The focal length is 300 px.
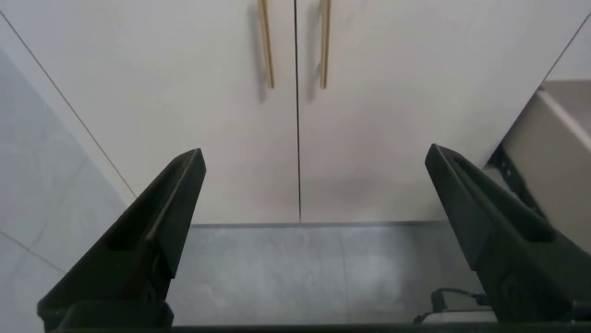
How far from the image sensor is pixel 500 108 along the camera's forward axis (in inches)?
20.58

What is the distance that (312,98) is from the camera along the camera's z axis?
0.488 m

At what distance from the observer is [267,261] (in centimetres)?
81.5

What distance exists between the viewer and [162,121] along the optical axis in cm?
51.2

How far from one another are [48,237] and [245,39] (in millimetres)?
463

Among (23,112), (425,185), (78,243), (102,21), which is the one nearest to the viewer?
(102,21)

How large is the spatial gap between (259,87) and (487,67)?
13.68 inches

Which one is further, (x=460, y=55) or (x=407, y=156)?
(x=407, y=156)

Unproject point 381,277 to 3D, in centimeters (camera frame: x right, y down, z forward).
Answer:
(23.3, 28.5, 79.7)

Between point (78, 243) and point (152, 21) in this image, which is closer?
point (152, 21)

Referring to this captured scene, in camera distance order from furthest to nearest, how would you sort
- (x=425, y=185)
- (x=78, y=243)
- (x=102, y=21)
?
(x=425, y=185) → (x=78, y=243) → (x=102, y=21)

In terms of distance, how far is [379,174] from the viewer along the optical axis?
0.646 meters

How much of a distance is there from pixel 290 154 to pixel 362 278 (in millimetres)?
422

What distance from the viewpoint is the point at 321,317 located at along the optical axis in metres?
0.732

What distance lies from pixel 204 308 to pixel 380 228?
52.3 centimetres

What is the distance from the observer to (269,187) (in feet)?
2.180

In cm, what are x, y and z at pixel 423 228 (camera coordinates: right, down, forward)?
(38.2, 17.7, 89.0)

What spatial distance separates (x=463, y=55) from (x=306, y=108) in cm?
24.4

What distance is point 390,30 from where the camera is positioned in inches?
16.02

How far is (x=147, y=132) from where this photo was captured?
529mm

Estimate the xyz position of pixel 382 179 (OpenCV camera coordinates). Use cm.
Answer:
(19.4, 2.4, 66.1)

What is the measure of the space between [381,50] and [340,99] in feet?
0.318

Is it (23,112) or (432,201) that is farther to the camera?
(432,201)
